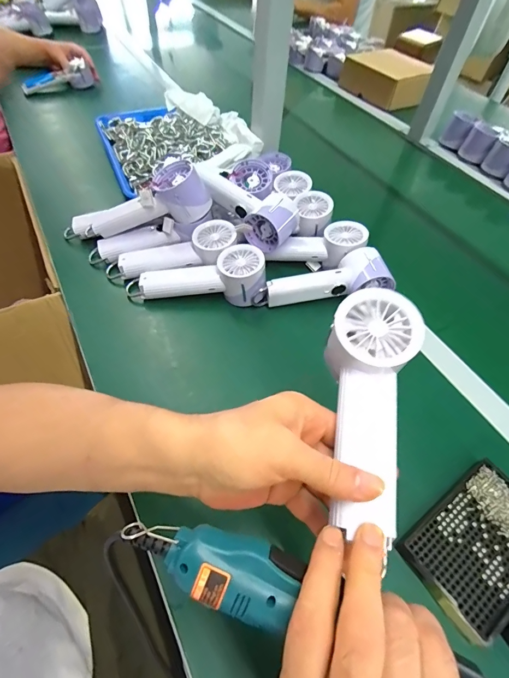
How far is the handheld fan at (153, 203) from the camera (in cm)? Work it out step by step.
Edge pixels: (65, 238), (196, 168)
Actual size ≈ 21.9 cm
Size in the image = √((196 - 65)² + (238 - 168)²) = 149 px
Focal length ≈ 350 px
Depth = focal length × actual size / size in the image = 350 × 21.9 / 149 = 51.4 cm
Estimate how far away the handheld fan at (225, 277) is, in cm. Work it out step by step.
Edge pixels: (125, 288), (266, 287)
Actual size ≈ 19.9 cm
Size in the image = √((266 - 125)² + (288 - 287)²) = 141 px
Depth = focal length × actual size / size in the image = 350 × 19.9 / 141 = 49.4 cm
